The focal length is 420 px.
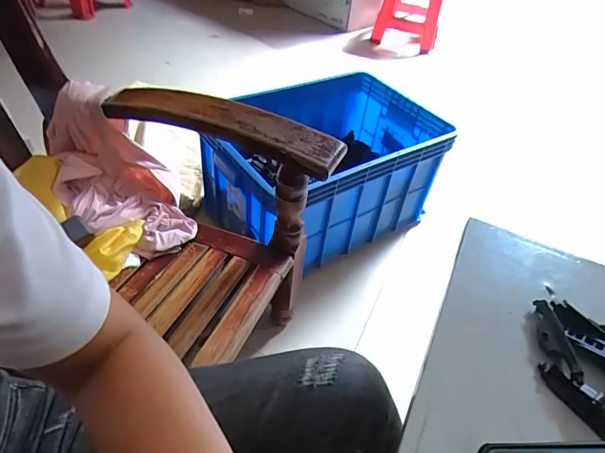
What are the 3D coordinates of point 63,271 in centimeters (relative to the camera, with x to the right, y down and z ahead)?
(-13.4, 2.5, 23.3)

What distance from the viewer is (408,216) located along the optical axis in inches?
49.22

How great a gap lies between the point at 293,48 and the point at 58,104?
82.39 inches

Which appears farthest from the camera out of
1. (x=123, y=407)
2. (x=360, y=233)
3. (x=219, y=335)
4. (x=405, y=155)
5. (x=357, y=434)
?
(x=360, y=233)

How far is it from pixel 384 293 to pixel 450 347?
0.929 meters

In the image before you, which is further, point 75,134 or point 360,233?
point 360,233

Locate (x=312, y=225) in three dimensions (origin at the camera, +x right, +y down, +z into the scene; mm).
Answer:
(23, -3, 992)

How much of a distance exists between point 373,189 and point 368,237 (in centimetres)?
19.5

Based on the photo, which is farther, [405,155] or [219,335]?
[405,155]

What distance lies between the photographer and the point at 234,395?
39.9 cm

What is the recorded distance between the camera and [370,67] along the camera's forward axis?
2487mm

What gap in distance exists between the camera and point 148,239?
2.502 ft

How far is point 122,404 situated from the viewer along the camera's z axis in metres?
0.247

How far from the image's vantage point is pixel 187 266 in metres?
0.742

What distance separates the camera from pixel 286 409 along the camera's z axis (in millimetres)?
391

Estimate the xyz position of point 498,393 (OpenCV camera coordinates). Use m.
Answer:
(0.155, 0.132, 0.328)

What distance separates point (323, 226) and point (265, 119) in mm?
418

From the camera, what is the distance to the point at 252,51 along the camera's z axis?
8.532ft

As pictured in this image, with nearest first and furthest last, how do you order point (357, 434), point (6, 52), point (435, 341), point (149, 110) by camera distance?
point (435, 341) → point (357, 434) → point (149, 110) → point (6, 52)

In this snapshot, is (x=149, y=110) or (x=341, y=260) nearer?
(x=149, y=110)

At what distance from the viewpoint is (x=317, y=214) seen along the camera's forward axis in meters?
0.976

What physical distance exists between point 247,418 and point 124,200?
564 millimetres

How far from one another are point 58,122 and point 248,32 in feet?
6.992
